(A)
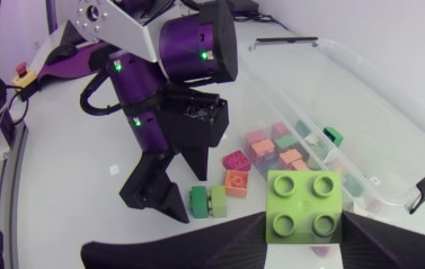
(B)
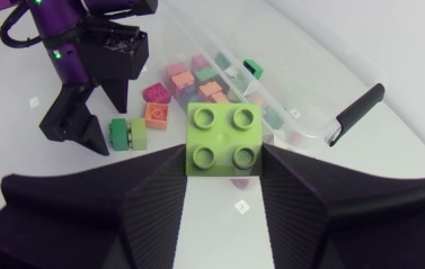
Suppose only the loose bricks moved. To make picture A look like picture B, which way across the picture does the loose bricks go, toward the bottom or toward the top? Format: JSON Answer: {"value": "toward the top"}
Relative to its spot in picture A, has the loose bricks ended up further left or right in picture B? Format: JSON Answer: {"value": "left"}
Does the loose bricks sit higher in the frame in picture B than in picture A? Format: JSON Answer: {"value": "yes"}
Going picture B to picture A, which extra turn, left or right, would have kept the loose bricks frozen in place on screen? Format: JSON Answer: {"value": "right"}
